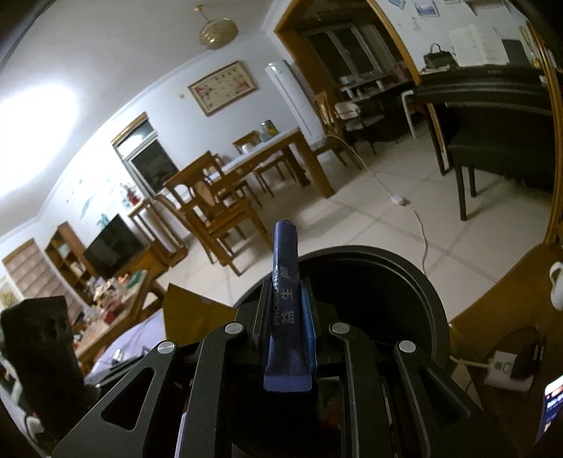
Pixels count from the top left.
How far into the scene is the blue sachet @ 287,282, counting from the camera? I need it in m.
0.11

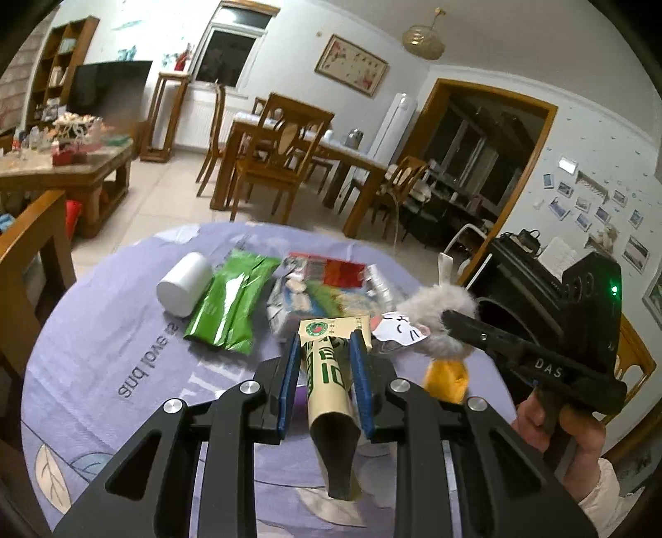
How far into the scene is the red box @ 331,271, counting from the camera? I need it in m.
0.28

